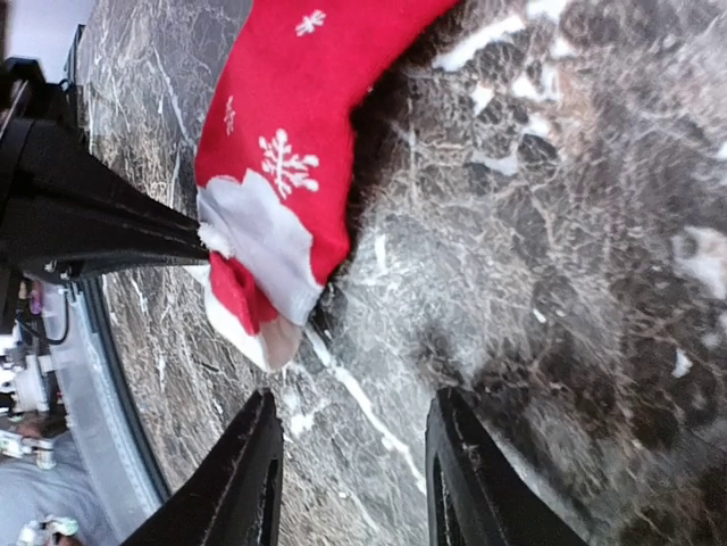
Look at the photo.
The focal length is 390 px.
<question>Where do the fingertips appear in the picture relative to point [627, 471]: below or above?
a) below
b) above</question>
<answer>b</answer>
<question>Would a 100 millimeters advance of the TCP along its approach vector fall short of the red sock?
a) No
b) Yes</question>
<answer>a</answer>
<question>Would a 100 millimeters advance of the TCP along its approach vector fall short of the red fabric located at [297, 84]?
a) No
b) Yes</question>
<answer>a</answer>
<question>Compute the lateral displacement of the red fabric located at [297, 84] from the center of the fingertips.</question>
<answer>Left: 18 millimeters.</answer>
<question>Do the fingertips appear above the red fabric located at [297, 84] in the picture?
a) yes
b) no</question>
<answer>b</answer>
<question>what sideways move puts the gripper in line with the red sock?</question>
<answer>Left: 15 millimeters.</answer>
